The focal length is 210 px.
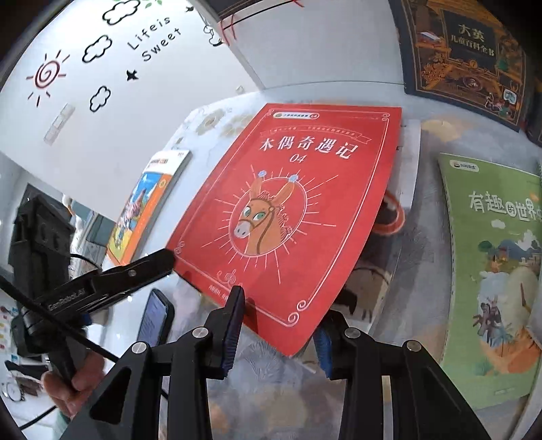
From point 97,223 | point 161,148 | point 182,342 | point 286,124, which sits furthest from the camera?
point 161,148

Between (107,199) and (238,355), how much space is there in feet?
4.46

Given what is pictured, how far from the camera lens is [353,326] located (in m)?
0.11

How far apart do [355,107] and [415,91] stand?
0.14 m

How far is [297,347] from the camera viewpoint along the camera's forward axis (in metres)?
0.10

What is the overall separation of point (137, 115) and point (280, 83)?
3.930 feet

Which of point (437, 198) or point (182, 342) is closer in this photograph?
point (182, 342)

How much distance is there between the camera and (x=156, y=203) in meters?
0.34

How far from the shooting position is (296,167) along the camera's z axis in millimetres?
157

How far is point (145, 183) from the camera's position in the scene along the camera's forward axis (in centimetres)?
39.0

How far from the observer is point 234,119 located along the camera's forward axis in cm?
35.3

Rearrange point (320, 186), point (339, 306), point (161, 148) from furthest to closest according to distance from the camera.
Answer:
point (161, 148) > point (320, 186) > point (339, 306)

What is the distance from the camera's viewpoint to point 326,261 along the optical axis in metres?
0.12

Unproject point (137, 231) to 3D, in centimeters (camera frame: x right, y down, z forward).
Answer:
(-26.1, -1.5, 34.1)

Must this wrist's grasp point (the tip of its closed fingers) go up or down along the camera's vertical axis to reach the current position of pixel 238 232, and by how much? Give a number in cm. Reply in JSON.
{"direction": "up", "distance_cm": 4.1}

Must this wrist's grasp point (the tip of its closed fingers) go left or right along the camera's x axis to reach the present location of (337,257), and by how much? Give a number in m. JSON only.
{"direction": "right", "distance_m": 0.036}

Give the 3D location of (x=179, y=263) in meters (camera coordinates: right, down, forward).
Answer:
(-0.079, 0.021, 0.162)

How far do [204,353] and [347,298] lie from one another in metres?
0.09

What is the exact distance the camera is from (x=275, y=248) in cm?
13.6

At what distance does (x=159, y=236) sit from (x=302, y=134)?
278mm

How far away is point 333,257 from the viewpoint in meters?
0.12

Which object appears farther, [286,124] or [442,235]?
[286,124]

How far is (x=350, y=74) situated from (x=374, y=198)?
0.28 m

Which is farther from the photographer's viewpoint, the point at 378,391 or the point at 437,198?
the point at 437,198

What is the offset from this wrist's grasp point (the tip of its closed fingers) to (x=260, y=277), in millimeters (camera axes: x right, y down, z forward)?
(-9, -12, 2)

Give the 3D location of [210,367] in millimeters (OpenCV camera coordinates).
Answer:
(-23, 47, 63)

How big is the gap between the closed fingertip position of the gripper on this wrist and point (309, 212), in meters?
0.06
